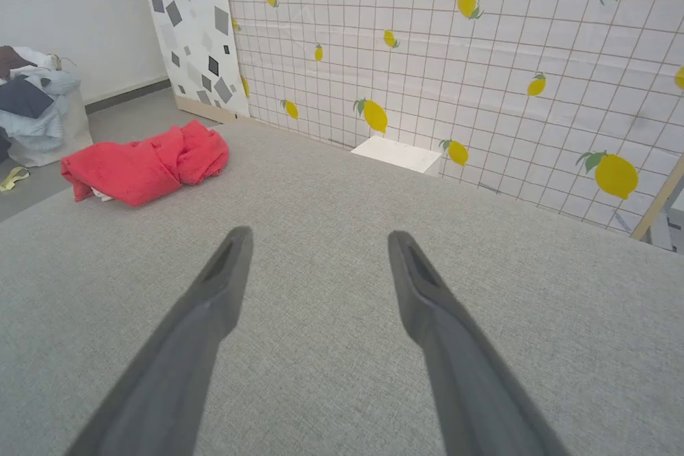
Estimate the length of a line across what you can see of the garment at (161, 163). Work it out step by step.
True span ≈ 20.4 cm
Endpoints: (72, 185), (227, 148)
Span in pixels = √((227 − 72)² + (185 − 148)²) = 159 px
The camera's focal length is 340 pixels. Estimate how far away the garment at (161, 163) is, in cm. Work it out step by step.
Distance = focal length × true span / span in pixels = 340 × 20.4 / 159 = 43.6 cm
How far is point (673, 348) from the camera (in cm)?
23.3
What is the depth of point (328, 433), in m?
0.208
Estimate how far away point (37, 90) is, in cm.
118.8
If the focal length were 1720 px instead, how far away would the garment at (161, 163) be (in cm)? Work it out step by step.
Distance = focal length × true span / span in pixels = 1720 × 20.4 / 159 = 220.7 cm
